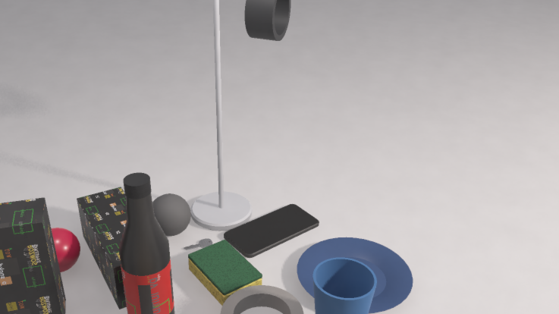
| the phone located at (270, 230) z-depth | 92.7 centimetres. |
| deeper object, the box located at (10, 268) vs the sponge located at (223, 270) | The sponge. |
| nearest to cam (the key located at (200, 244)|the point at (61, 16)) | The key located at (200, 244). |
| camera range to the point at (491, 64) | 171.3 centimetres. |
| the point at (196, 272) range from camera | 82.1 centimetres. |
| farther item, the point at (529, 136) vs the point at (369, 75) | The point at (369, 75). |
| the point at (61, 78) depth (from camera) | 152.6 centimetres. |
